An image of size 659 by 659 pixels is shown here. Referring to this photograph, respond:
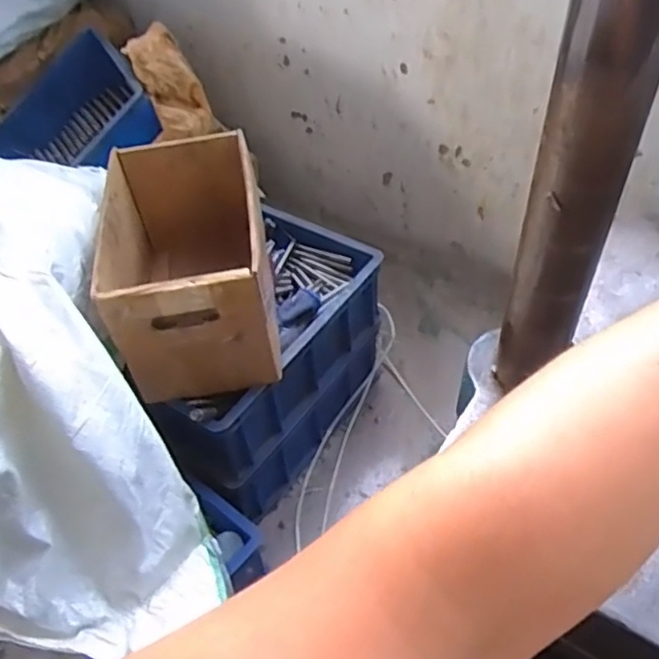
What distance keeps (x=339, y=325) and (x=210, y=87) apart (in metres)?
0.794

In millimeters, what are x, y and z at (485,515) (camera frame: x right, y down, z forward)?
(54, 65, 217)

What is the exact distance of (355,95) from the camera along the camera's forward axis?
126.1 cm

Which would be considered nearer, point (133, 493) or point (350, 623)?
point (350, 623)

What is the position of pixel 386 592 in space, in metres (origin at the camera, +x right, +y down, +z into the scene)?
(0.019, 0.088, 0.209)

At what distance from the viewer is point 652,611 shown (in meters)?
0.475

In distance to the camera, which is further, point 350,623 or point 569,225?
point 569,225

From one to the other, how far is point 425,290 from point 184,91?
2.048 feet

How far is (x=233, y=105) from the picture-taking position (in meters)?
1.453

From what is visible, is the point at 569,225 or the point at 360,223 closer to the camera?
the point at 569,225

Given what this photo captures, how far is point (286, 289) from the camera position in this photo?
1051 mm

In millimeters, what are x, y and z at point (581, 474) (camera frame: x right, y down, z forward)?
(91, 53, 227)

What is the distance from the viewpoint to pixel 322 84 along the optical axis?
1284 mm

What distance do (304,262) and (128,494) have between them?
0.523 meters

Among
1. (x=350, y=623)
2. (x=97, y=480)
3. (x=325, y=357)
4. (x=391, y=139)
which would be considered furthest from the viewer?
(x=391, y=139)

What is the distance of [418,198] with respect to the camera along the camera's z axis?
4.396 feet

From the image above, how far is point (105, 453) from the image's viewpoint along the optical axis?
0.649 m

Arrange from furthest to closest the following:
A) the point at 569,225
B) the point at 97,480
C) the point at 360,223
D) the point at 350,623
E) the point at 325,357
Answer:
the point at 360,223 → the point at 325,357 → the point at 97,480 → the point at 569,225 → the point at 350,623

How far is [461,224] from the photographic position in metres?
1.307

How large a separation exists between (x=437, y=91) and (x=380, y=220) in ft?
1.148

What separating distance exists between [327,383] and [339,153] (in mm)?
615

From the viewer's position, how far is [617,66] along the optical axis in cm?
38.1

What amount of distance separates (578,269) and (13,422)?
54.0cm
